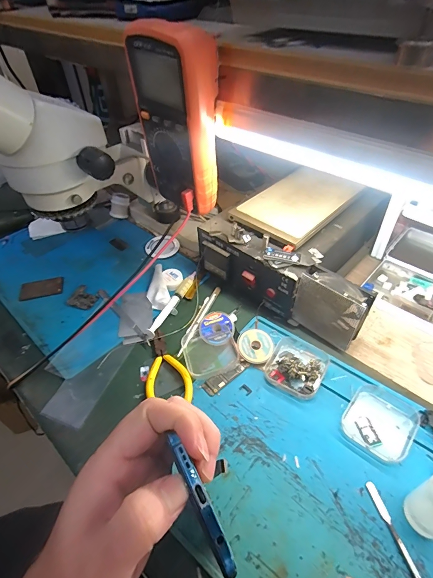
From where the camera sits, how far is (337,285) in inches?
14.89

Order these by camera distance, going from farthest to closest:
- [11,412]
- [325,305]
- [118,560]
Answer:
[11,412]
[325,305]
[118,560]

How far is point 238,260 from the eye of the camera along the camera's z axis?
0.443 meters

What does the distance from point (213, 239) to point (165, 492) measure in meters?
0.339

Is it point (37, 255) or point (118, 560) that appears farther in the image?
point (37, 255)

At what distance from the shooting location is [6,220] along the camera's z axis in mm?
627

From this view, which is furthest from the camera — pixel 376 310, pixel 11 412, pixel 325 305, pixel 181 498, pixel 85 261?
pixel 11 412

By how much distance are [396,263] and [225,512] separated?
43.2cm

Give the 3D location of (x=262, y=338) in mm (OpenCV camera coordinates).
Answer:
(58, 62, 417)

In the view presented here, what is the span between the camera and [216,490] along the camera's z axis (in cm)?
31.2

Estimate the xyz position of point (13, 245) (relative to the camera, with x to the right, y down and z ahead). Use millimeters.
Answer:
(-364, -79, 595)

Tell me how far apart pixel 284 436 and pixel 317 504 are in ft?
0.213

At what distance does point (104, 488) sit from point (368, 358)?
0.347 meters

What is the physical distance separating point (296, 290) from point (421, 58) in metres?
0.249

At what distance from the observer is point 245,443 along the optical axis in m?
0.341

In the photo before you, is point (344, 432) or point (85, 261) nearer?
point (344, 432)

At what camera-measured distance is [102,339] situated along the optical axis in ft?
1.432

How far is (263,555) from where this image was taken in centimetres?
27.6

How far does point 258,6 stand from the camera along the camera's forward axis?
0.279m

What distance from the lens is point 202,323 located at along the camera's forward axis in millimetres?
437

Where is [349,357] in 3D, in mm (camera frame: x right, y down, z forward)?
(165, 85, 413)

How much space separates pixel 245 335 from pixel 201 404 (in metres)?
0.100

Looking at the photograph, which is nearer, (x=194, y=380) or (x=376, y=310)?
(x=194, y=380)
